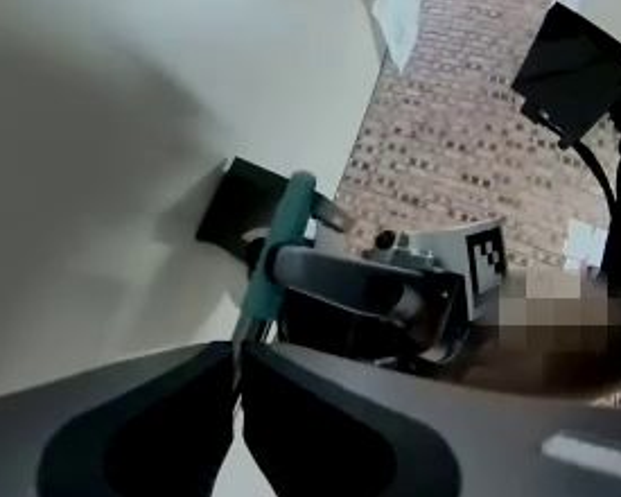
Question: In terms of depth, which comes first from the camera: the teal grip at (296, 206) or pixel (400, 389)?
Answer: pixel (400, 389)

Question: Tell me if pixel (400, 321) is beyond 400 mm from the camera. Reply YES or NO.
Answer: NO

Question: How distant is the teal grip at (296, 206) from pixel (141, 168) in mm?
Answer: 119 mm

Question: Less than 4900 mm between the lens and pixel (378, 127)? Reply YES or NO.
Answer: YES

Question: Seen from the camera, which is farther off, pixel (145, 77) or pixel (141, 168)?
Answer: pixel (141, 168)

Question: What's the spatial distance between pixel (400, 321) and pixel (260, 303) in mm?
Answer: 94 mm

